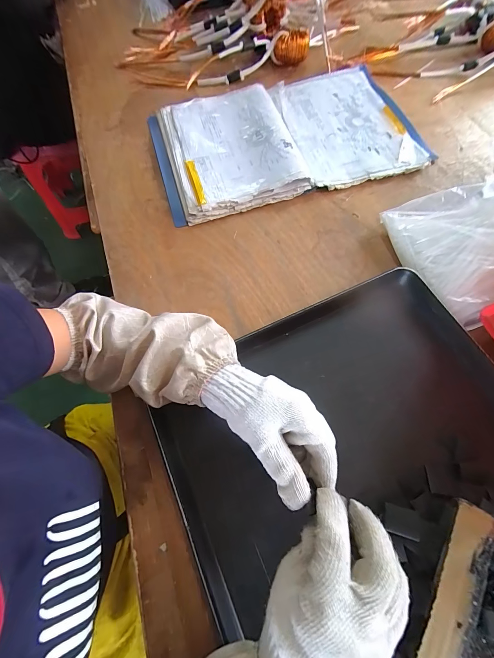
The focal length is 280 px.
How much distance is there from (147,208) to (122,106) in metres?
0.33

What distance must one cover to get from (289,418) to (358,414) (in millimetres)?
134

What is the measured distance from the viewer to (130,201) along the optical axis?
506 mm

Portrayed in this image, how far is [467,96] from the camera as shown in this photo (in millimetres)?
578

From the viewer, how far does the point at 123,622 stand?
366mm

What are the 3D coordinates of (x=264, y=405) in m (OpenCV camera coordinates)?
(0.015, 0.068, 0.254)

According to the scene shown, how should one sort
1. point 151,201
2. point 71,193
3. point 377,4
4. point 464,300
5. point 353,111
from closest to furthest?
point 464,300 < point 151,201 < point 353,111 < point 377,4 < point 71,193

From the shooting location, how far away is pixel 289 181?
1.516 feet

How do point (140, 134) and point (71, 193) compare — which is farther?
point (71, 193)

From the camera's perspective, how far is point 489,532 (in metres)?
0.27

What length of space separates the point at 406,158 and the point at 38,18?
924 millimetres

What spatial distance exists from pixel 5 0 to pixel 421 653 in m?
1.30

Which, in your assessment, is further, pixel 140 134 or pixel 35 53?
pixel 35 53

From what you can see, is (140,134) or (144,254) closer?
(144,254)

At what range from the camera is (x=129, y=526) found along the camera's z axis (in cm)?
32.2

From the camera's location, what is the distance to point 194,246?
454mm

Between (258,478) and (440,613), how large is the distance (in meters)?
0.19

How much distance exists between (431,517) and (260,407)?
21.3 centimetres

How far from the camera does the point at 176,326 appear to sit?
31.6 centimetres

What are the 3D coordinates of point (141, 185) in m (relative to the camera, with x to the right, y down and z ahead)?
(-0.192, -0.263, 0.518)

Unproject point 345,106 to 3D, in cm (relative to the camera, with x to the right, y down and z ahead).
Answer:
(19.7, -44.7, 57.0)

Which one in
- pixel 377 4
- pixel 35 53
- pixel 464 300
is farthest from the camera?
pixel 35 53

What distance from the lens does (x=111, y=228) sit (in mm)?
470
